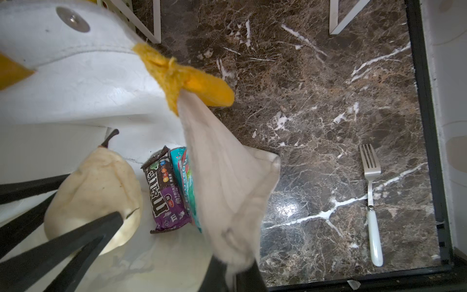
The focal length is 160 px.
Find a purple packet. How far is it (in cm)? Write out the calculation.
Position in the image: (171, 215)
Opposite edges: (149, 158), (172, 230)
Span in the image = sqrt((172 - 149)**2 + (230 - 158)**2) = 76 px
True span ~ 11.8 cm
Distance from the camera = focal length * true span / span in the image = 160 * 11.8 / 76 = 24.8 cm
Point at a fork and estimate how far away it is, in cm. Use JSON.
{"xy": [372, 166], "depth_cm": 25.0}
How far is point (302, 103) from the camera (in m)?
0.265
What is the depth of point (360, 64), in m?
0.254
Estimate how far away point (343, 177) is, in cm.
26.7
